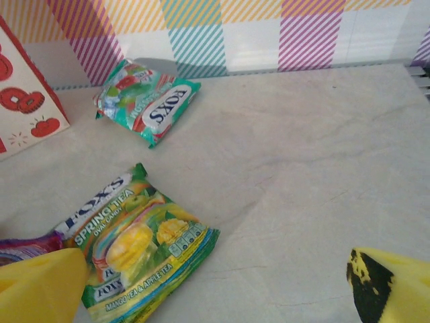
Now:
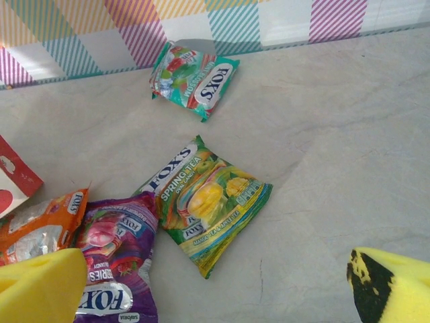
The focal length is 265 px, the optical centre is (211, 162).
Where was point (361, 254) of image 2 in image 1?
on the gripper
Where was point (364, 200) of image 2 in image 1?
[333, 255]
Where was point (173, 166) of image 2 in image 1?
[98, 199]
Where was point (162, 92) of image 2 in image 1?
[106, 111]
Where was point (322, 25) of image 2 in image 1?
[291, 54]
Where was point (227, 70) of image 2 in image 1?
[184, 93]
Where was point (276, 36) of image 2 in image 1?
[243, 62]
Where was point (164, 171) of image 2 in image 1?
[87, 206]
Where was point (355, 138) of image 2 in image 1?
[323, 177]
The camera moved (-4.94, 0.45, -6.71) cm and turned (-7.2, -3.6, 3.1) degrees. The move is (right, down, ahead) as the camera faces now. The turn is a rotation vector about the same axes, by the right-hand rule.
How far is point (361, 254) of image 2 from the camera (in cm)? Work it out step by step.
Match in image 1: it moves with the camera, so can't triangulate
Depth ≈ 8.5 cm
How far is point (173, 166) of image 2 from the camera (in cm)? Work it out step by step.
Match in image 1: (98, 199)
Lens distortion: small
Without the rotation = (98, 199) rotated by (7.2, 3.6, -3.1) degrees = (119, 170)
Shift in x = 119 - 173 = -54 px
Pixels from centre = 119 - 211 = -92 px
Depth = (focal length × move right - pixels from centre × move ahead) / shift = (265 × (-4.94) - (-92) × (-6.71)) / (-54) = (-1309.1 - 617.32) / (-54) = -1926.42 / (-54) = 35.7 cm
